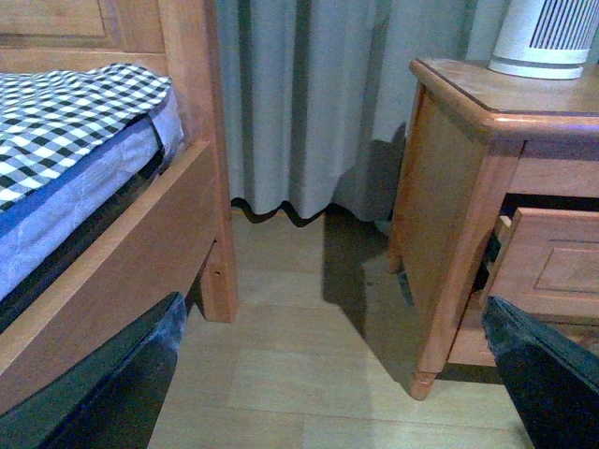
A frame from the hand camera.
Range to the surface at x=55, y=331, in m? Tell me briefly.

I'd say 0.242 m.

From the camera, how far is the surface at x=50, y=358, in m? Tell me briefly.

Looks like 0.237 m.

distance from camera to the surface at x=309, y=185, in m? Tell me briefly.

1.028 m.

